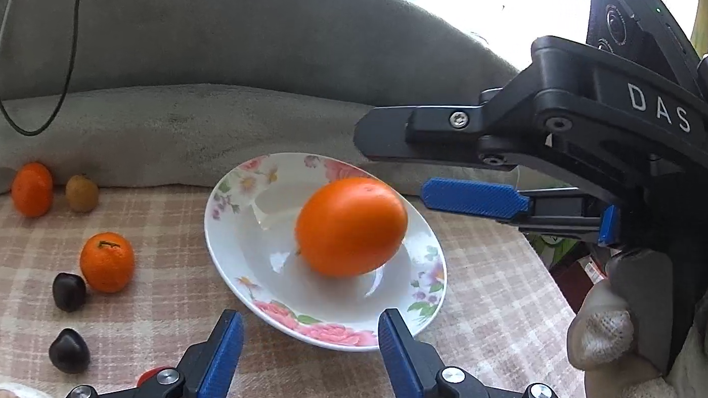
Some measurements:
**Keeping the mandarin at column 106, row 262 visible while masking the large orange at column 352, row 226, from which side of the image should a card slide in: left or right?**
right

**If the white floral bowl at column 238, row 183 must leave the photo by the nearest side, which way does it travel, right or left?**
left

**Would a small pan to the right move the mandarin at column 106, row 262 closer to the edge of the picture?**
yes

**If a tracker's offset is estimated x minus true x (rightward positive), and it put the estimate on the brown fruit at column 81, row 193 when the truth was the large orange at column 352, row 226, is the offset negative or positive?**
negative

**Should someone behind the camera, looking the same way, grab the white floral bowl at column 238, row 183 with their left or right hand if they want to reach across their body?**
right

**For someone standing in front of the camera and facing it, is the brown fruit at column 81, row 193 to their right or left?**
right

